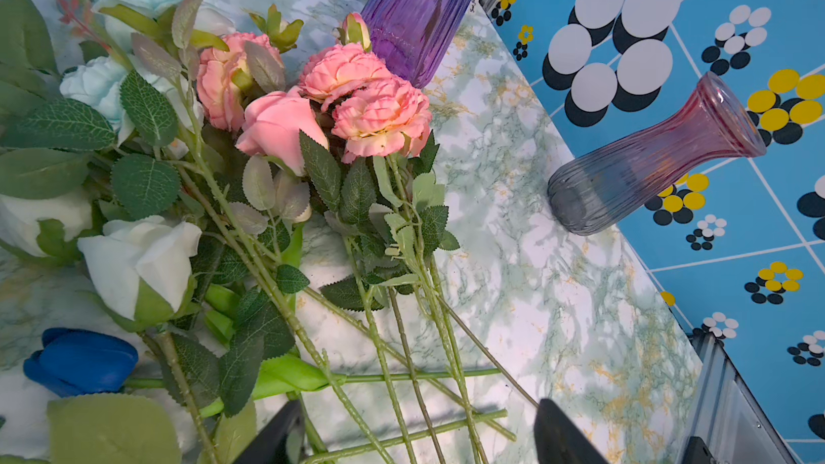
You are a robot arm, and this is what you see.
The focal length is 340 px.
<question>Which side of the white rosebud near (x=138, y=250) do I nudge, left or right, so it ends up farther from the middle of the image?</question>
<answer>Right.</answer>
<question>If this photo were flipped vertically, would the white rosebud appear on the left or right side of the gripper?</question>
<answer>Left.</answer>
